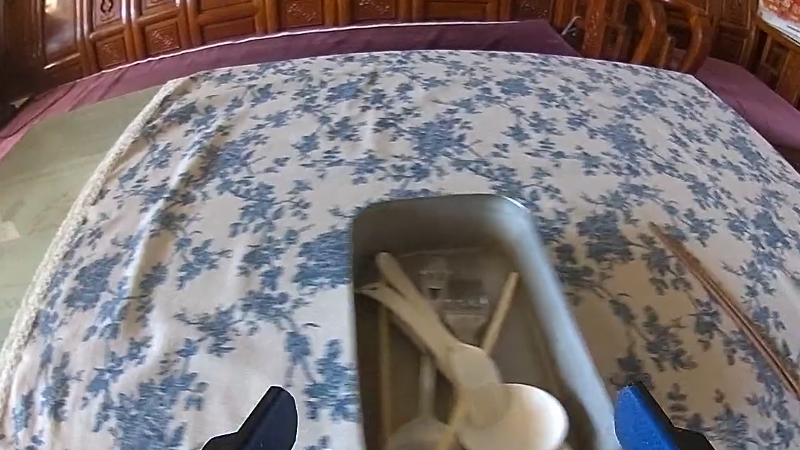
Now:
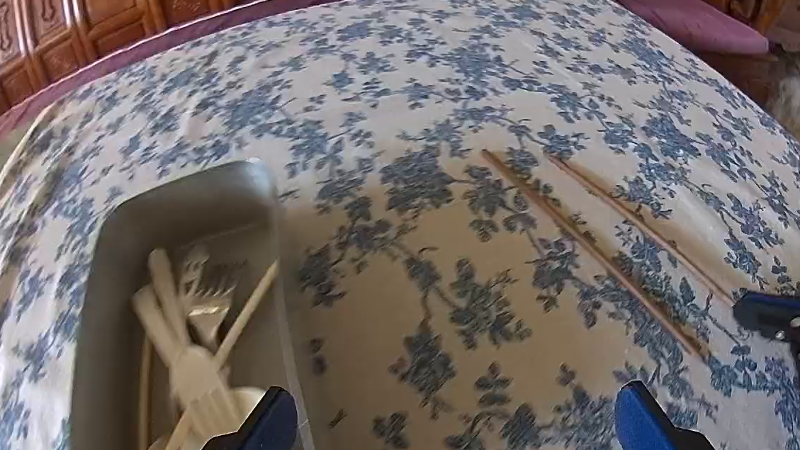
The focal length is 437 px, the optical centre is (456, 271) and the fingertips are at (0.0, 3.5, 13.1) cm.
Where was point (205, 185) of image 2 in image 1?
[456, 208]
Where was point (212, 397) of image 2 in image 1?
[487, 388]
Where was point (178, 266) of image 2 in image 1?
[412, 272]
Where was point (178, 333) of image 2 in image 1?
[442, 331]
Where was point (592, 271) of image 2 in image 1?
[729, 327]
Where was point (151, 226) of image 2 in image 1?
[384, 230]
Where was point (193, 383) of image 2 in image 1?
[476, 375]
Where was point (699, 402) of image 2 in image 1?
[794, 424]
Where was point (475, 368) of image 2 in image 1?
[665, 385]
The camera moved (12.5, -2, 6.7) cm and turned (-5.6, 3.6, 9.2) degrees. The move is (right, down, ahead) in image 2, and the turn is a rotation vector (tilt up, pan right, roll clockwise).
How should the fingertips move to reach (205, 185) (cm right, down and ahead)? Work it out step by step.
In image 1: (456, 208)
Lens distortion: too large to triangulate
Depth ≈ 23.4 cm
Right of the camera ≈ -15.5 cm
Down from the camera ≈ -5.3 cm
From the fingertips = (right, down, depth) - fingertips = (-15.5, -5.3, 23.4) - (0.0, 3.5, 13.1) = (-15.5, -8.8, 10.3) cm
Would closing now pinch that exact spot? no
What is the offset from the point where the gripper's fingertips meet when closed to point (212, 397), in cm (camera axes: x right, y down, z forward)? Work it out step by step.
In image 1: (487, 388)
Lens distortion: too large to triangulate
Depth ≈ 17.4 cm
Right of the camera ≈ -11.3 cm
Down from the camera ≈ 5.9 cm
From the fingertips = (right, down, depth) - fingertips = (-11.3, 5.9, 17.4) - (0.0, 3.5, 13.1) = (-11.3, 2.4, 4.3) cm
Would closing now pinch that exact spot? no
